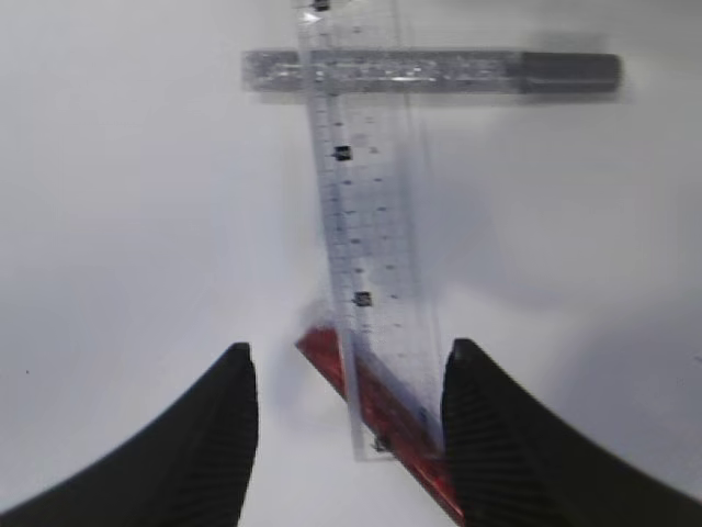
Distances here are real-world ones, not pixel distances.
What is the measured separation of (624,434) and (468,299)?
0.240 feet

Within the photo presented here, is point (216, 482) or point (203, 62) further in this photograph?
point (203, 62)

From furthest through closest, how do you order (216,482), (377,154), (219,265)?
(219,265) > (377,154) > (216,482)

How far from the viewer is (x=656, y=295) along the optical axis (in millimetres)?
192

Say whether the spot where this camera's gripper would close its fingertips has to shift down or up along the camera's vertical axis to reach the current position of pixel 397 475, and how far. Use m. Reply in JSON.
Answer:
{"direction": "down", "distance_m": 0.061}

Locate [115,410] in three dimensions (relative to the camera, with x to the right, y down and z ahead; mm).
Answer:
(-92, 64, 209)

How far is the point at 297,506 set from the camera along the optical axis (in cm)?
20.5

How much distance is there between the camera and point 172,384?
0.21m

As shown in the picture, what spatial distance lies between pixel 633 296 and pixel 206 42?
7.10 inches

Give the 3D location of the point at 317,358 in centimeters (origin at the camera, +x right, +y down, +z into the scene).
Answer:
(-1.3, 4.1, 19.3)

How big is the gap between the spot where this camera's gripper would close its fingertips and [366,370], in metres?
0.08

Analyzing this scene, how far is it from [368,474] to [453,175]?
0.380ft

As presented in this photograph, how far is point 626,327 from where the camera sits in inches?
7.60

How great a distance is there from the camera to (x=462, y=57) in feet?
0.60

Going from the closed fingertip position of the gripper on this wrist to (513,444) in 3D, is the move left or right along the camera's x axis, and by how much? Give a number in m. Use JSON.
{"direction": "right", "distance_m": 0.024}

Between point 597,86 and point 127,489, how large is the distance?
18.1 centimetres

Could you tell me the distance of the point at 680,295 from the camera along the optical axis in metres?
0.19

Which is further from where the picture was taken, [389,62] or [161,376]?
[161,376]

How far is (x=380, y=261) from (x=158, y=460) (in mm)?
122

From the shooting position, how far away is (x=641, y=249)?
0.19 metres

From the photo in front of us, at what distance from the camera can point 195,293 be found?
0.20 m

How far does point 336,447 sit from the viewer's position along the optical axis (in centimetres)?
20.3

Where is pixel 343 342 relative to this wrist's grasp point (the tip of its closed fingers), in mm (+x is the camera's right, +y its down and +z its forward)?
(-2, 10, 72)

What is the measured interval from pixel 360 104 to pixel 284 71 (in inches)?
1.15

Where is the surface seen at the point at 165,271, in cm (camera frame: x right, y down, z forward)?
(-7.2, 1.1, 20.6)

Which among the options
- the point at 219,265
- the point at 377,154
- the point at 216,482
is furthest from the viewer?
the point at 219,265
